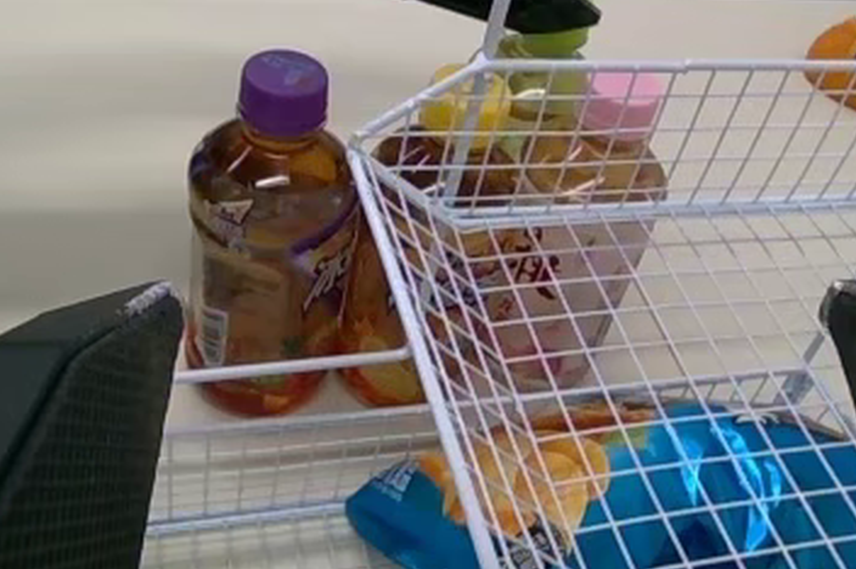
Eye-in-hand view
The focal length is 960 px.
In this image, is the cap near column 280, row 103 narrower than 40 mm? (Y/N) Y.
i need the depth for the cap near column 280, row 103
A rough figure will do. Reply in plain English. The distance between the lens and the cap near column 280, row 103 is 12 in.
